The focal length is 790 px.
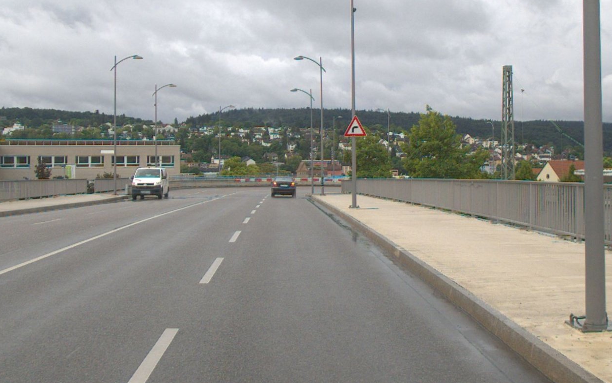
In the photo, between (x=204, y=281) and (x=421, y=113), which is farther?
(x=421, y=113)

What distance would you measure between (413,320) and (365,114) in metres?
21.5

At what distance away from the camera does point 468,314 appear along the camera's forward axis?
832cm

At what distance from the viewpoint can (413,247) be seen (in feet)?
44.6

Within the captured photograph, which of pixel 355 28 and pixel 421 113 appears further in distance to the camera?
pixel 421 113

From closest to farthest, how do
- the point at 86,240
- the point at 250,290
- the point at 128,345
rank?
1. the point at 128,345
2. the point at 250,290
3. the point at 86,240

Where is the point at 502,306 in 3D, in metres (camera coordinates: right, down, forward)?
(1.92, 1.07, 7.82)

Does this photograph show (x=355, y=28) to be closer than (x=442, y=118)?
Yes

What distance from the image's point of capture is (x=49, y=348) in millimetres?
6574

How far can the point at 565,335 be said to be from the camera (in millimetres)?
6503

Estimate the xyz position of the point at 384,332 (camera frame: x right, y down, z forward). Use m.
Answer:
(0.72, 1.23, 7.30)

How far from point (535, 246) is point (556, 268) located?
2807mm

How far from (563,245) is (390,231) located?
15.7ft

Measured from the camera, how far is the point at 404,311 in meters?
8.31

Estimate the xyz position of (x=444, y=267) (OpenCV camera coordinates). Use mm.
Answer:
(1898, 993, 10949)

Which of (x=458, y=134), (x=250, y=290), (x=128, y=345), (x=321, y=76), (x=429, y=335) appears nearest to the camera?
(x=128, y=345)

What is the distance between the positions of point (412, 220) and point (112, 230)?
24.4 ft

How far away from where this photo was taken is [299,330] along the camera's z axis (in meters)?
7.39

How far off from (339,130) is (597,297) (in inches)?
831

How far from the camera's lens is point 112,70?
50974 millimetres

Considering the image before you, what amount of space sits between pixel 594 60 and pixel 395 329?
288 cm

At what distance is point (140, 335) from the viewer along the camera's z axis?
710cm

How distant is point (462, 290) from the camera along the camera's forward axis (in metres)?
9.03
